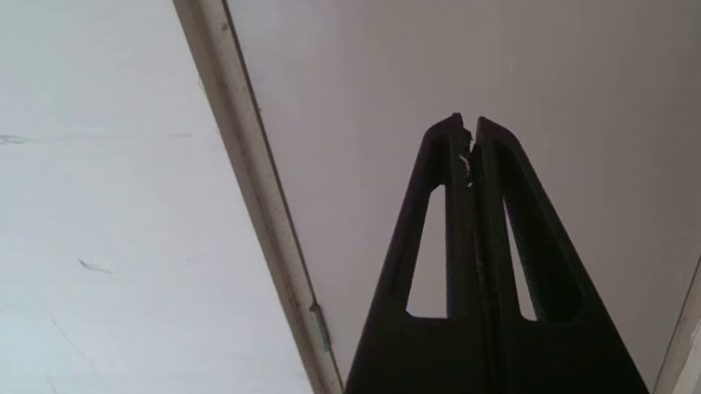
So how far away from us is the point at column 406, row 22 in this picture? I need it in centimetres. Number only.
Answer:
54.9
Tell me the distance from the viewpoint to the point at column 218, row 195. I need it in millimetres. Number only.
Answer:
691
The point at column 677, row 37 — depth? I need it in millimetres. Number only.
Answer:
522
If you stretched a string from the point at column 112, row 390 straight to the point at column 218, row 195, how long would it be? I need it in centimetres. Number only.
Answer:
51.3
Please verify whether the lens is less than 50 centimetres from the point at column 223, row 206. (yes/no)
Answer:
no
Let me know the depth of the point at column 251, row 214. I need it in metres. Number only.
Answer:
0.711
